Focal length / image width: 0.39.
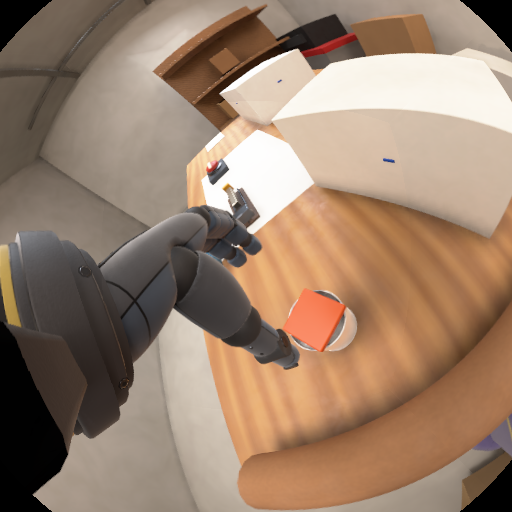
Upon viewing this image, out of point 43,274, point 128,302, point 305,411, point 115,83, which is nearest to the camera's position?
point 43,274

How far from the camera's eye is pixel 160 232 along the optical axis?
0.072 meters

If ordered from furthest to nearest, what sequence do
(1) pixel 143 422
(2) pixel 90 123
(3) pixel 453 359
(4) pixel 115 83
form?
(2) pixel 90 123, (4) pixel 115 83, (1) pixel 143 422, (3) pixel 453 359

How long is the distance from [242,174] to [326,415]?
67.4 cm

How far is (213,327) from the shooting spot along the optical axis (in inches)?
3.03

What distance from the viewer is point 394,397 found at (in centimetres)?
16.0

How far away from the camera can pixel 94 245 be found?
1.820 m

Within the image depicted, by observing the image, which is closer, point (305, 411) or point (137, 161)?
point (305, 411)

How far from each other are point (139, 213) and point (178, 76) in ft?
6.828

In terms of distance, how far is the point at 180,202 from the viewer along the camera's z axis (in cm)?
283.0

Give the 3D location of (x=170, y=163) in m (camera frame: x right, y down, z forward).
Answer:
(-1.190, -1.288, 2.362)

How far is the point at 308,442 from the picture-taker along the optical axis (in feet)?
0.620

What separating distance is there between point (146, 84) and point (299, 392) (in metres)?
2.967

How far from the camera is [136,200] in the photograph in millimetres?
2529

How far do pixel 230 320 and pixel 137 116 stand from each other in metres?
2.865

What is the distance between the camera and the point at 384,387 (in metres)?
0.176

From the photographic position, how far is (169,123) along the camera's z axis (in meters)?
1.973

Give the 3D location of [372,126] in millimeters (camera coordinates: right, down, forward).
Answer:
(140, -156, 172)

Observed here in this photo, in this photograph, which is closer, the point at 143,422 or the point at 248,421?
the point at 248,421

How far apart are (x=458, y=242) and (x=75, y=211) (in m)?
3.122

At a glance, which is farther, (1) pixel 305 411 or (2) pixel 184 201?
(2) pixel 184 201

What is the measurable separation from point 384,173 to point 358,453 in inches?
13.62

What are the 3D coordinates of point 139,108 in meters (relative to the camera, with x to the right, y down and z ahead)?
(-1.462, -1.851, 1.676)
